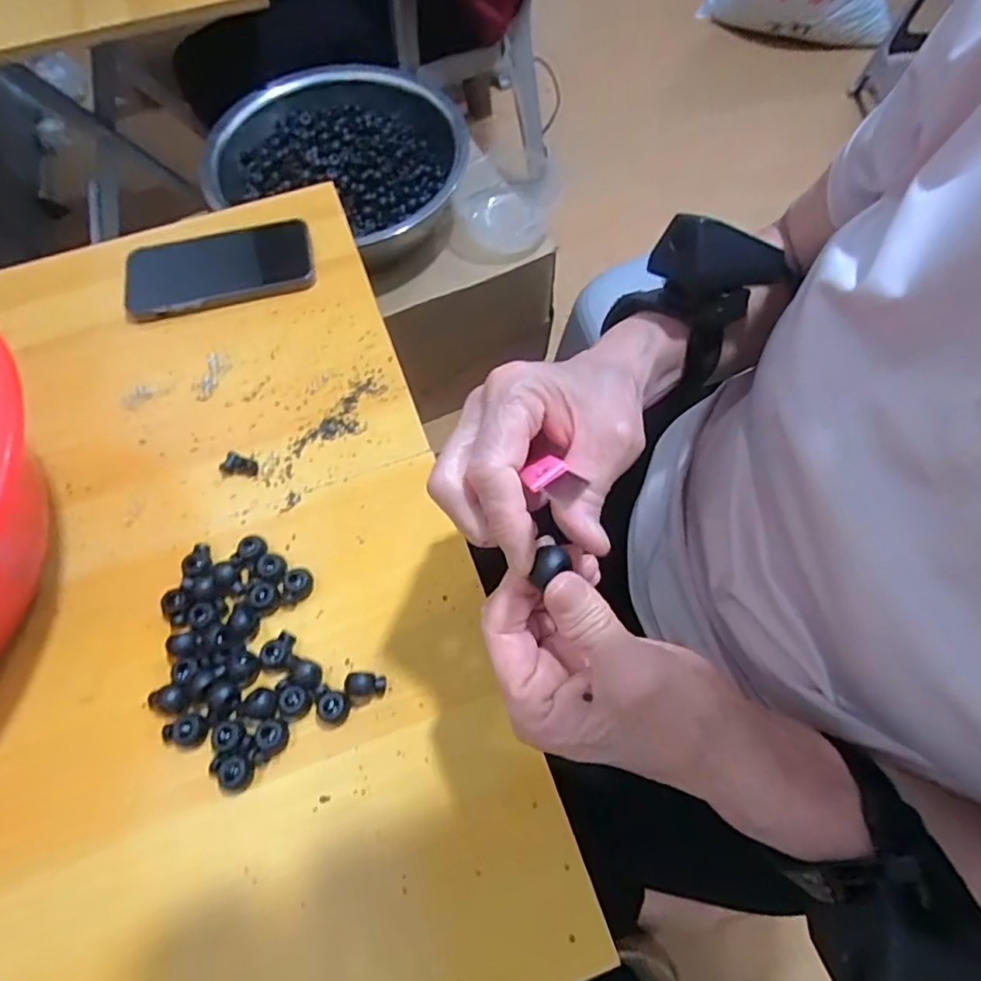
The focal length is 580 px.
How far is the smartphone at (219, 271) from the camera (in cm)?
47.1
